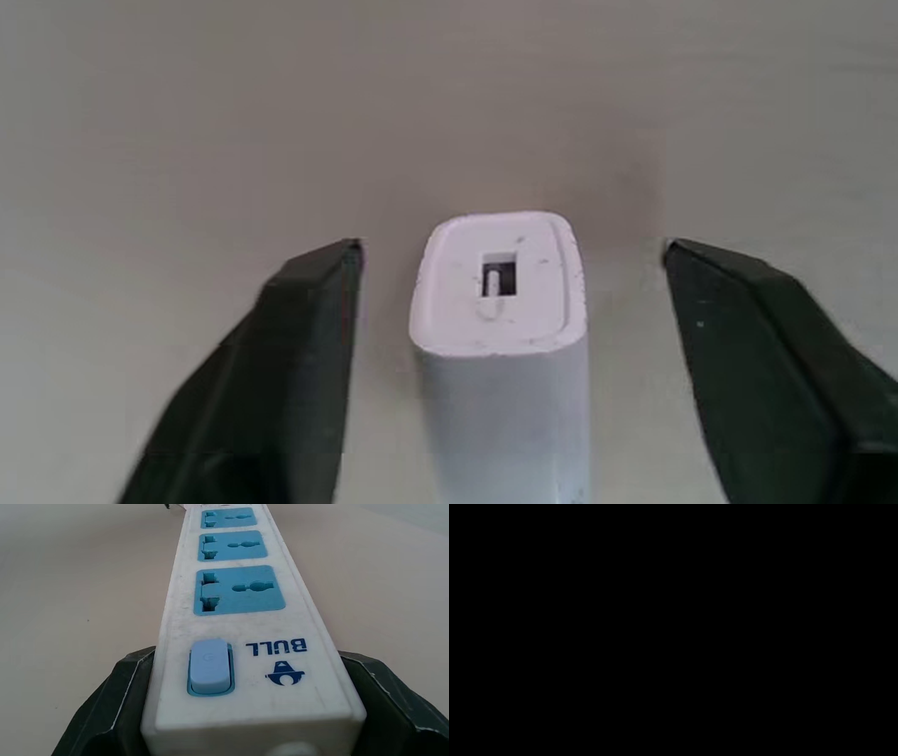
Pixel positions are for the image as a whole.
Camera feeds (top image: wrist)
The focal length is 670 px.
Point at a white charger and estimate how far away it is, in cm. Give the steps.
Location: (503, 379)
Opposite edges: (423, 413), (590, 404)
Apparent span = sqrt((590 - 423)**2 + (413 - 404)**2) = 167 px
Physical span ~ 2.3 cm
Depth = focal length * physical span / apparent span = 670 * 2.3 / 167 = 9.2 cm
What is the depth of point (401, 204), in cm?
11.8
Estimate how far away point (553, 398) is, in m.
0.088
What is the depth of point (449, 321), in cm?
9.2
